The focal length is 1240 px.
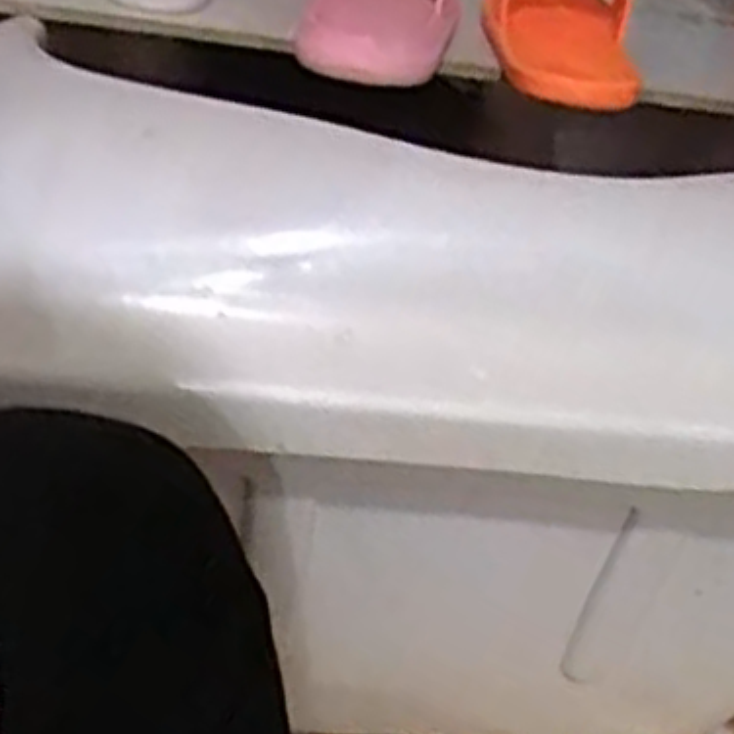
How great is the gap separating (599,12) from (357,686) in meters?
0.54

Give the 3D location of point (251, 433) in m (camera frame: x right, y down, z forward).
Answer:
(-0.050, 0.029, 0.540)

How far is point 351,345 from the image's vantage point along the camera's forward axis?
1.793ft

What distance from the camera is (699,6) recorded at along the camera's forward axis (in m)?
1.05

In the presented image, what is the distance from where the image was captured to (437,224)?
569mm

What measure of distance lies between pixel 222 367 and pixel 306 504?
0.513 ft

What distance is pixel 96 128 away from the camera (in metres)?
0.61

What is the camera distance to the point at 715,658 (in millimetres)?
750

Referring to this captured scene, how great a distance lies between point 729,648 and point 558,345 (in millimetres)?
295

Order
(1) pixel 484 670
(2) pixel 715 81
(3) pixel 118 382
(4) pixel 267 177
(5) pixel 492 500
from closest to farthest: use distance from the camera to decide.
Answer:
(3) pixel 118 382, (4) pixel 267 177, (5) pixel 492 500, (1) pixel 484 670, (2) pixel 715 81

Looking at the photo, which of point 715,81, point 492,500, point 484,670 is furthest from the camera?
point 715,81

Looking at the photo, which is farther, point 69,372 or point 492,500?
point 492,500

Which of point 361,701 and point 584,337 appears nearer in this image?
point 584,337

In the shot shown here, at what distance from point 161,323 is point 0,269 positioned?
0.09 m

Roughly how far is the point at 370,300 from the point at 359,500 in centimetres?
14.6

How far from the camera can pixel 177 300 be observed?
535 mm

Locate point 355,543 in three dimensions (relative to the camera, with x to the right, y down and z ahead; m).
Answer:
(-0.006, 0.097, 0.681)

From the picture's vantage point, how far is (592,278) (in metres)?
0.56

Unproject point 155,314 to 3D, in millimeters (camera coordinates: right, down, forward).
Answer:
(-90, -22, 531)

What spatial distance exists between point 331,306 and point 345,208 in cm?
5.5

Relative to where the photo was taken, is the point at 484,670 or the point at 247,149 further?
the point at 484,670

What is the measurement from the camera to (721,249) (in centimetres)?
57.2

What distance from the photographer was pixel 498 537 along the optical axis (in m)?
0.69
